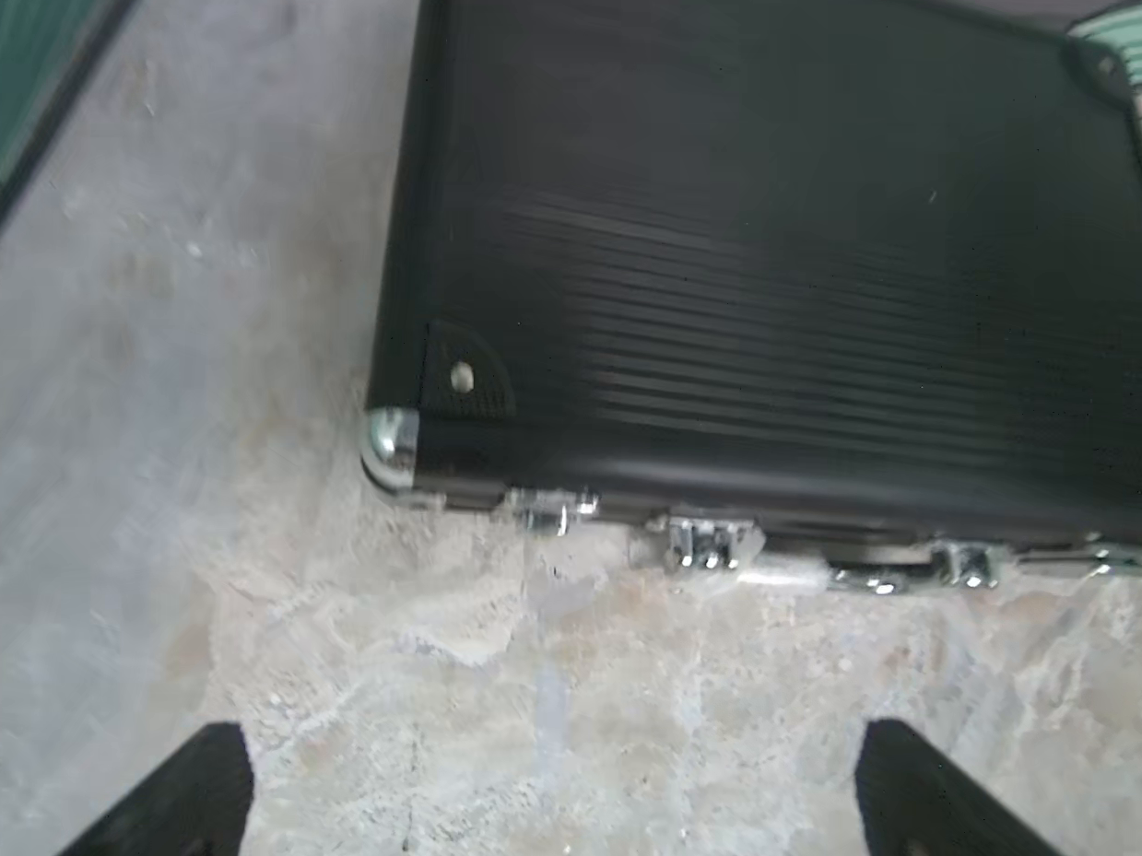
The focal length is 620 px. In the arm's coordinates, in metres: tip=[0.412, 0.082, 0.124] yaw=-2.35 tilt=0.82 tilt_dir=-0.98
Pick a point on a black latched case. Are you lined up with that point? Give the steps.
Black latched case: at (778, 239)
Going straight down, the gripper lands at: (475, 676)
Gap right in the picture ≈ 0.088 m
Gap up in the picture ≈ 0.126 m
Picture right, in the arm's axes = (cos(yaw), sin(yaw)) = (cos(-2.35), sin(-2.35)) = (-0.703, -0.711)
Picture up, in the arm's axes = (-sin(yaw), cos(yaw)) = (0.711, -0.703)
Move = gap right × picture right + gap up × picture up = 0.088 × (-0.703, -0.711) + 0.126 × (0.711, -0.703) = (0.028, -0.151) m
Target = tip + move = (0.412, 0.082) + (0.028, -0.151) = (0.440, -0.069) m
Distance to move = √(0.028² + (-0.151)²) = 0.154 m
Lined up (within 0.02 m)? 0.154 ≥ 0.02, so no
